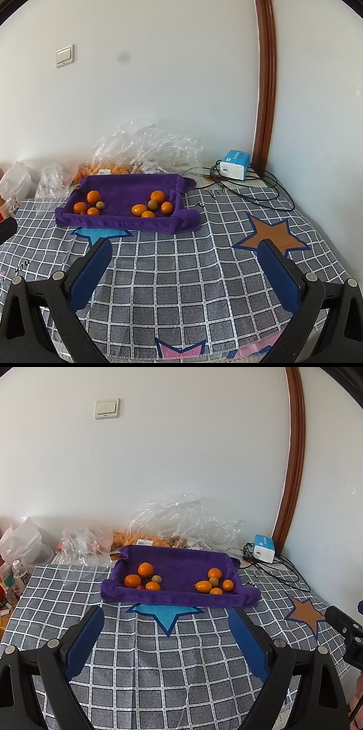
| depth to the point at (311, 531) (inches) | 22.8 |
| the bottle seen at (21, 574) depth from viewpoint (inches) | 14.6 |
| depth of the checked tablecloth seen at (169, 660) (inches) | 10.4 |
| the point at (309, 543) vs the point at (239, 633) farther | point at (309, 543) |
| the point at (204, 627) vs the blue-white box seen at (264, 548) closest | point at (204, 627) |
